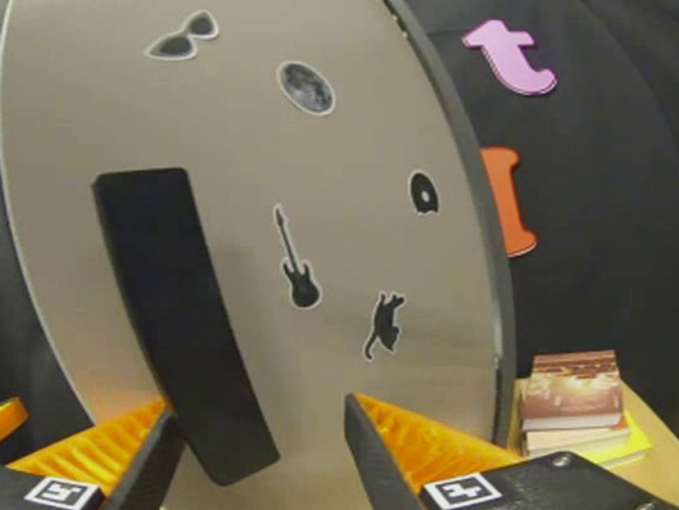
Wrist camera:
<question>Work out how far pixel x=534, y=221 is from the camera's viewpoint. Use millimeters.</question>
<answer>About 854 millimeters from the camera.</answer>
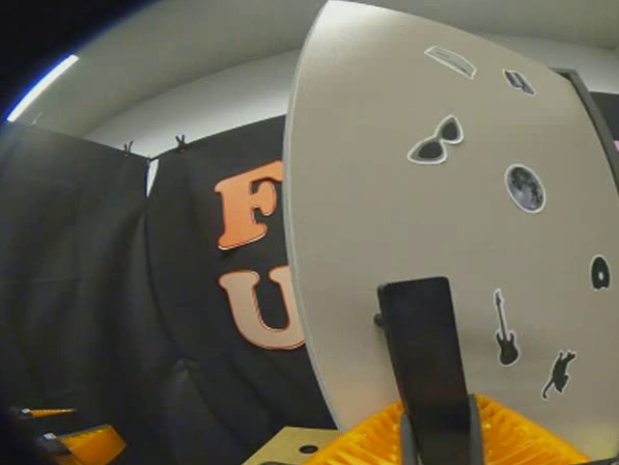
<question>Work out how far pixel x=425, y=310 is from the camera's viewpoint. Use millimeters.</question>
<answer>About 114 millimeters from the camera.</answer>
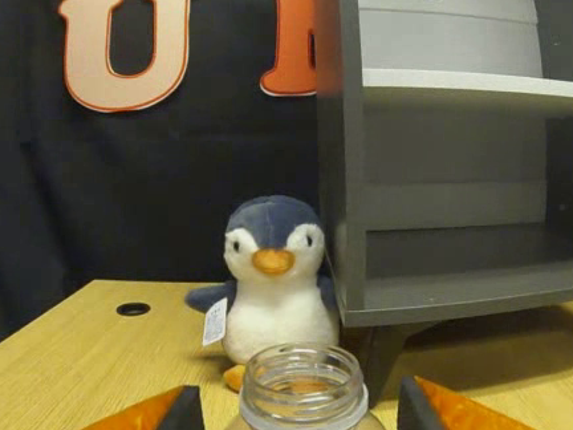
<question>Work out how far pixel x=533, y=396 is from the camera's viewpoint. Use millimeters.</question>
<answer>About 352 millimeters from the camera.</answer>
